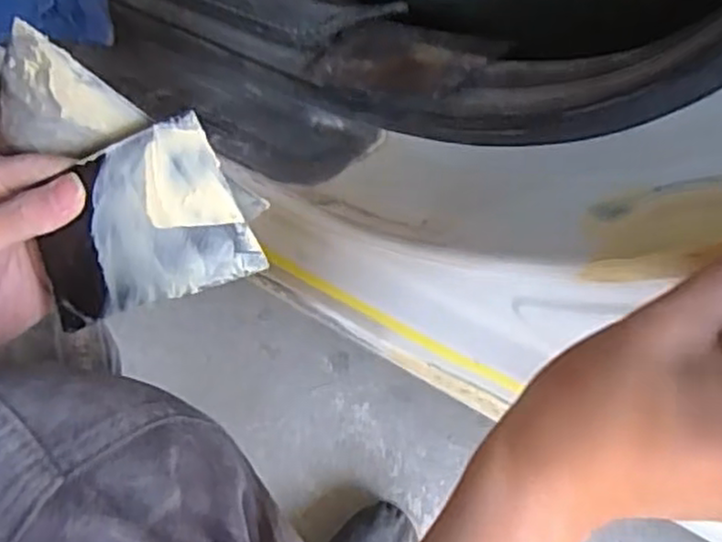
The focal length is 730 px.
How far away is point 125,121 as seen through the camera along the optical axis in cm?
33.3

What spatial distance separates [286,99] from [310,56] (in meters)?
0.035

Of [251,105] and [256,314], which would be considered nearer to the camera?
[251,105]

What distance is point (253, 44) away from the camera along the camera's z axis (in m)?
0.529

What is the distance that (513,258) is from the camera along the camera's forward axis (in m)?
0.421

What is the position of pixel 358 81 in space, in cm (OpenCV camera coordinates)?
(-0.2, -12.6, 48.4)

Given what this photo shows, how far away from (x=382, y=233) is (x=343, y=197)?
4.3cm

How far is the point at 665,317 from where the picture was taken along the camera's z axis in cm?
25.5

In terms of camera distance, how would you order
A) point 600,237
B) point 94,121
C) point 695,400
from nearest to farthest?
1. point 695,400
2. point 94,121
3. point 600,237

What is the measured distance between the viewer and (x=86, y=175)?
1.103 ft

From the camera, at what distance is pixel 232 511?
289 mm

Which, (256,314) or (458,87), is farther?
(256,314)

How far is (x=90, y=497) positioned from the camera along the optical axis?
24.2cm

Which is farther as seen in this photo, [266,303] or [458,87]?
[266,303]

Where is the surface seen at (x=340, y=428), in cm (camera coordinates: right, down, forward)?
(-2.1, 16.3, 75.0)

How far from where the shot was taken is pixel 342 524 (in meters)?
0.707

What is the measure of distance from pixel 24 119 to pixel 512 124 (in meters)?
0.263

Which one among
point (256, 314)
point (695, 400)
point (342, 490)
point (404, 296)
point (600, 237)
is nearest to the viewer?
point (695, 400)

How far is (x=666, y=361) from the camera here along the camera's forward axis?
0.242 metres

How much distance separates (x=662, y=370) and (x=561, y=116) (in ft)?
0.650

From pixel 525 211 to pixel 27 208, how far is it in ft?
0.885

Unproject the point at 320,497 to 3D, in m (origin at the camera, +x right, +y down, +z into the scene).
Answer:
(-0.041, 0.225, 0.721)

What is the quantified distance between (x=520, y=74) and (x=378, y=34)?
115 millimetres
